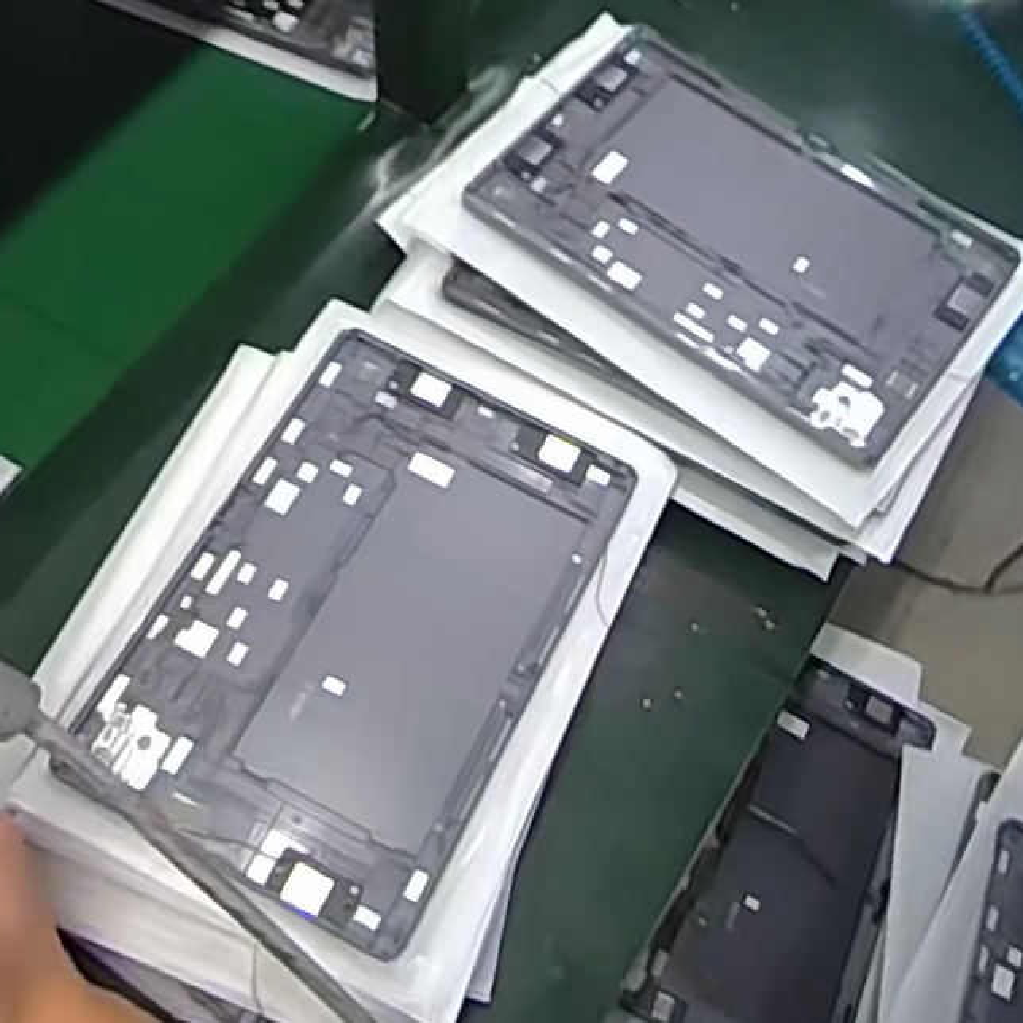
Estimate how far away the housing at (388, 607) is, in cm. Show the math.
Edges: (485, 398), (235, 877)
Real size ~ 24.9 cm
Size in pixels = sqrt((485 - 235)**2 + (877 - 398)**2) = 540 px
Focal length ~ 1110 px
Distance from the camera = focal length * real size / size in pixels = 1110 * 24.9 / 540 = 51.2 cm
